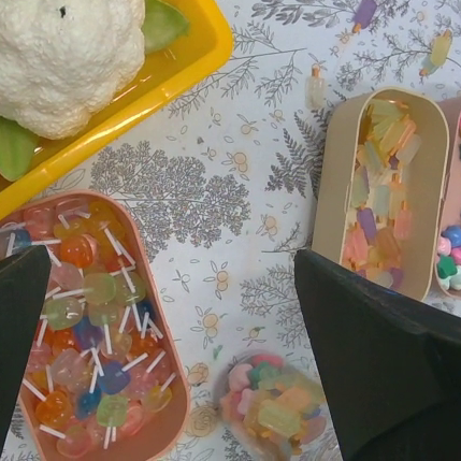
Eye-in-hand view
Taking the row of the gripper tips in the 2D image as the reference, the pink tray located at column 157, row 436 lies below it.
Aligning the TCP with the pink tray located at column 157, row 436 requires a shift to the left.
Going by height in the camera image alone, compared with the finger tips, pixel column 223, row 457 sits lower.
